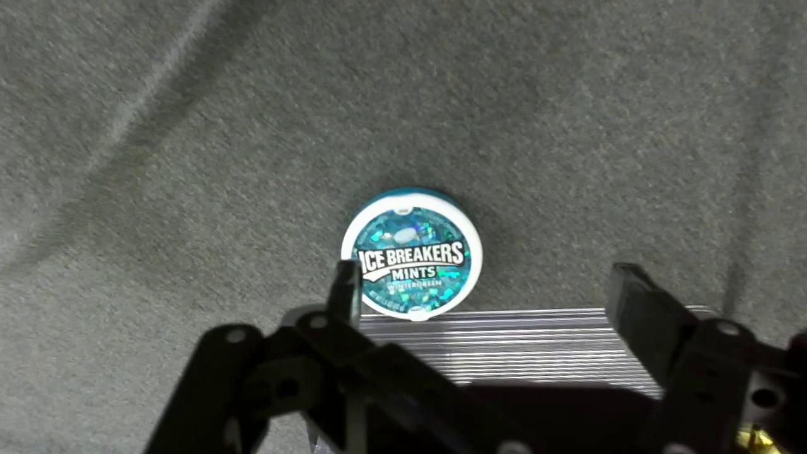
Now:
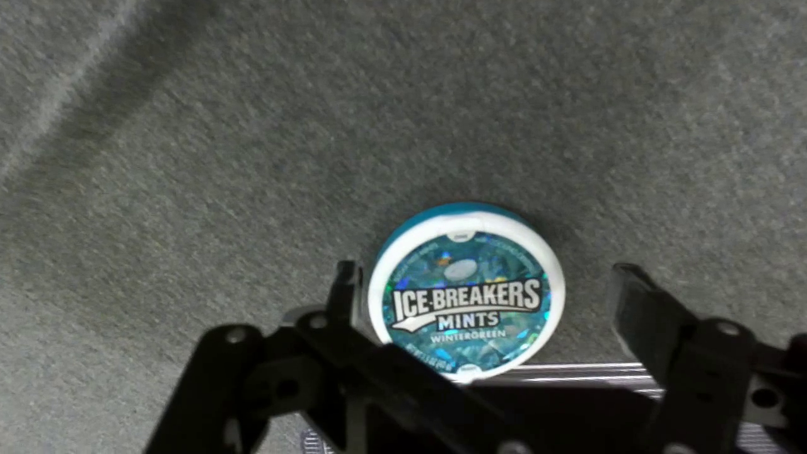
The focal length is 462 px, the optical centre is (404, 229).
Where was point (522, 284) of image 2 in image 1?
[449, 245]
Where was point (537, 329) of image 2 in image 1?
[463, 279]
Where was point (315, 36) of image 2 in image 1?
[299, 73]
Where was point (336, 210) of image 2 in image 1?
[318, 194]
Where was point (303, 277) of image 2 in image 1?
[296, 243]
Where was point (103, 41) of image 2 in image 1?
[156, 80]
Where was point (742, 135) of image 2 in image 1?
[606, 136]
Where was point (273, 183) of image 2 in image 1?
[273, 175]
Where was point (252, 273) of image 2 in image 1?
[259, 242]
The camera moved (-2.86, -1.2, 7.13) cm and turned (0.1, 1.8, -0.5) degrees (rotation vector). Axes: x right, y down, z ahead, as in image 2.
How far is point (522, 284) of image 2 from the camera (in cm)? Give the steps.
Match in image 1: (449, 245)
Lens distortion: small
Corrected for the turn = (449, 245) rotated by (-0.1, -1.8, 0.5) degrees = (434, 246)
Parallax in x = 434 - 522 = -88 px
Pixels from centre = 434 - 404 = 30 px
Depth = (focal length * move right - pixels from centre * move ahead) / parallax = (462 * (-2.86) - 30 * 7.13) / (-88) = (-1321.32 - 213.9) / (-88) = -1535.22 / (-88) = 17.4 cm
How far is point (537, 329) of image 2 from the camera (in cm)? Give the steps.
Match in image 1: (463, 279)
Lens distortion: small
Corrected for the turn = (463, 279) rotated by (-0.1, -1.8, 0.5) degrees = (448, 280)
Parallax in x = 448 - 537 = -89 px
Pixels from centre = 448 - 404 = 44 px
Depth = (focal length * move right - pixels from centre * move ahead) / parallax = (462 * (-2.86) - 44 * 7.13) / (-89) = (-1321.32 - 313.72) / (-89) = -1635.04 / (-89) = 18.4 cm
